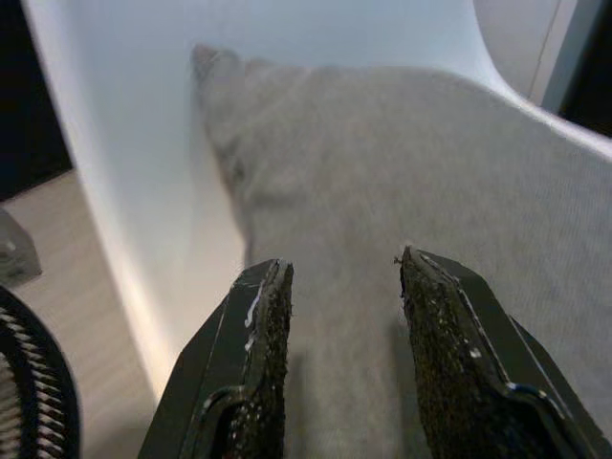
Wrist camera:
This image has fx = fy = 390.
<question>Let me know the depth of the spot at 535,38.</question>
<answer>439mm</answer>
<question>farther from camera: the spot at 561,35 or the spot at 315,253?</question>
<answer>the spot at 561,35</answer>
<question>Who is nearer to the camera, the spot at 465,311 or the spot at 298,129?</question>
<answer>the spot at 465,311</answer>
<question>How far off is the spot at 315,253 from the spot at 438,92?</question>
<answer>125mm</answer>
<question>Please tell me the depth of the spot at 438,92 as seen from the camera.</question>
<answer>236mm</answer>
<question>Compute the norm of the vector from the spot at 535,38 to the spot at 465,311.</question>
<answer>486mm</answer>
